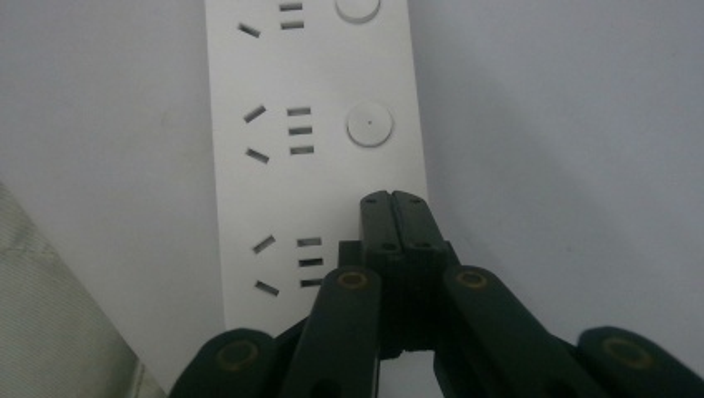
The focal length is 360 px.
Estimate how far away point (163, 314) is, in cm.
14.1
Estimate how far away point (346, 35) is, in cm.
11.6
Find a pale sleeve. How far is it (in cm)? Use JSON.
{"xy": [58, 317], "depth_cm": 14.1}
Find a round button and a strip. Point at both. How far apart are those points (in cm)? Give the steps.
Round button: pixel (366, 125), depth: about 11.3 cm
Strip: pixel (306, 166), depth: about 11.4 cm
Gap across the image: about 2.3 cm
Depth gap = 11.4 - 11.3 = 0.1 cm
Distance = sqrt(gap across the image^2 + depth gap^2) = sqrt(2.3^2 + 0.1^2) = 2.3 cm
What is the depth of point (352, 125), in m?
0.113
